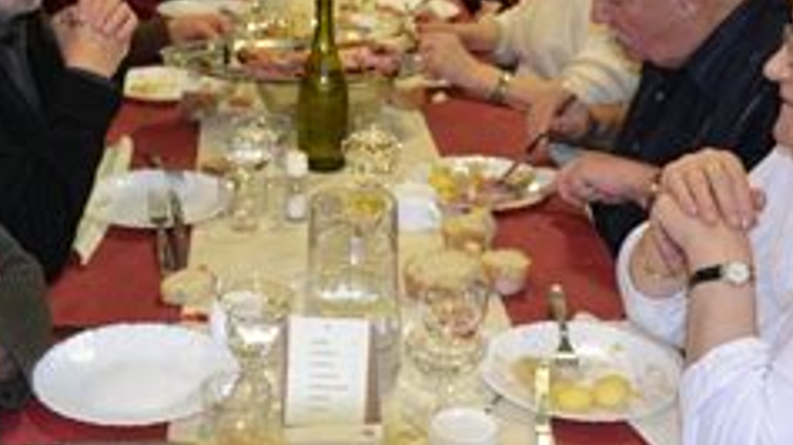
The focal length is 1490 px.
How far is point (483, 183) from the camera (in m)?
2.664
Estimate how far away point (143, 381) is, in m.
1.832
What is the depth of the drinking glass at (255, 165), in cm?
261.7
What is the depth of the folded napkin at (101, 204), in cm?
246.1
